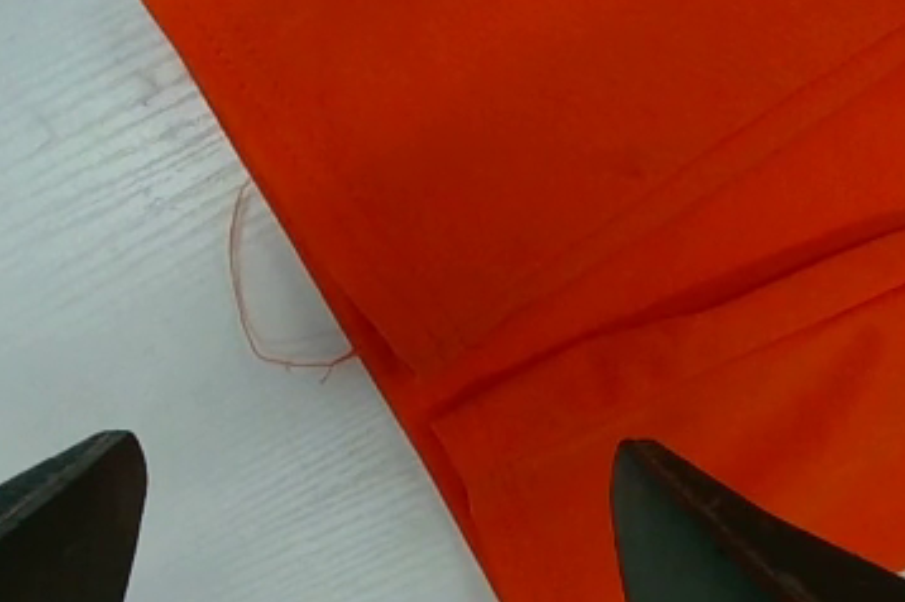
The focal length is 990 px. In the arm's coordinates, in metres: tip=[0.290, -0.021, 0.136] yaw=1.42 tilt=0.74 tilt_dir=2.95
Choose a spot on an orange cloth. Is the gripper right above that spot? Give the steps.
Orange cloth: at (729, 89)
Where the gripper would land: (375, 343)
Offset right in the picture: about 0.090 m
Offset up in the picture: about 0.066 m
Picture right, in the arm's axes = (cos(yaw), sin(yaw)) = (cos(1.42), sin(1.42)) = (0.150, 0.989)
Picture up, in the arm's axes = (-sin(yaw), cos(yaw)) = (-0.989, 0.150)
Move = offset right * picture right + offset up * picture up = 0.090 * (0.150, 0.989) + 0.066 * (-0.989, 0.150) = (-0.052, 0.099) m
New position = tip + move = (0.290, -0.021) + (-0.052, 0.099) = (0.238, 0.078) m
Length of the move = sqrt((-0.052)^2 + 0.099^2) = 0.112 m
Lined up (within 0.02 m)? 0.112 >= 0.02, so no
